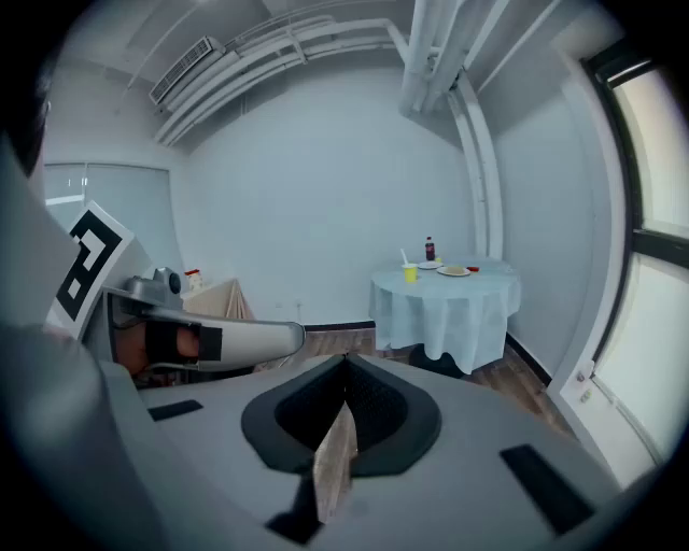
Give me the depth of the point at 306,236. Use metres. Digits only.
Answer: 1.48
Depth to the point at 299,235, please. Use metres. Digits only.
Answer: 1.49
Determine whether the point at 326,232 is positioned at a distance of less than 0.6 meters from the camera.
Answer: no
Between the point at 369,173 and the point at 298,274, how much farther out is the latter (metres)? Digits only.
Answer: 0.36
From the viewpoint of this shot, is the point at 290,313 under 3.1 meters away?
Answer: yes
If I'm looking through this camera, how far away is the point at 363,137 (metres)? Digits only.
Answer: 1.15
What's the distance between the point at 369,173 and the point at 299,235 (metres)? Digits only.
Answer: 0.83
